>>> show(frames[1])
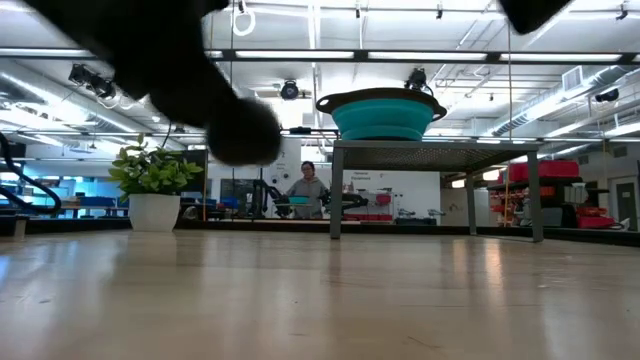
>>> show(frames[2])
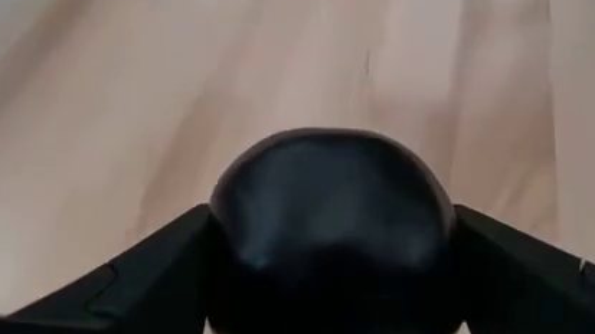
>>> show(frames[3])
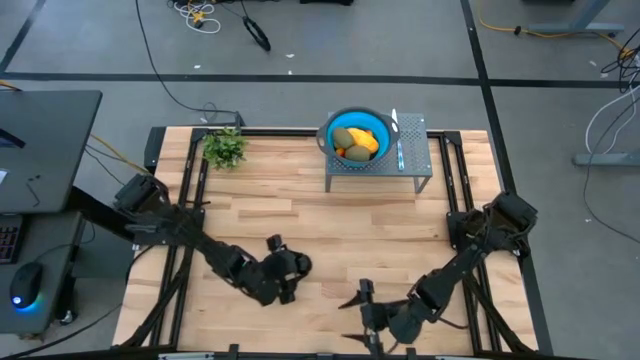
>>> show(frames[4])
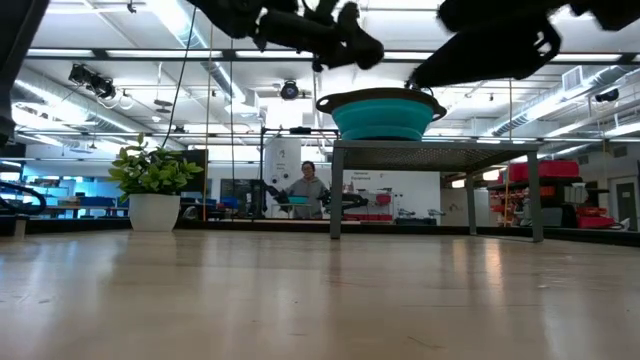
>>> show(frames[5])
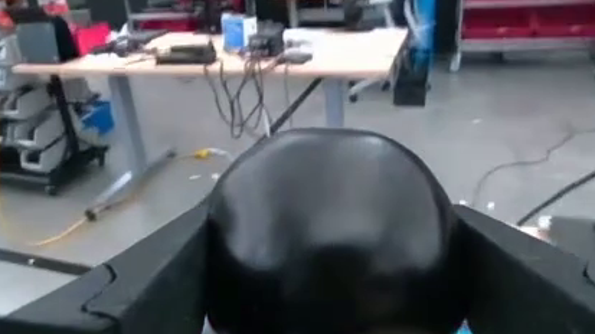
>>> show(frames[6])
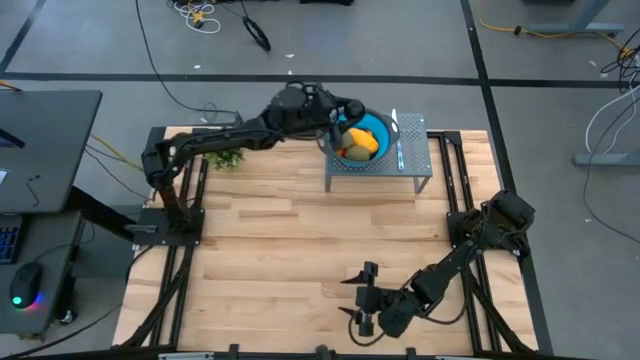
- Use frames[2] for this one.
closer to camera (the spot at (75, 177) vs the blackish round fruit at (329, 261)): the blackish round fruit at (329, 261)
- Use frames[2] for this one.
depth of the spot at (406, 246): 84 millimeters
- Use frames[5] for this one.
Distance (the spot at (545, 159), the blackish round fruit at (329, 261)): 2867 millimeters
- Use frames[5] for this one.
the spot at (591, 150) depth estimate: 2641 millimeters
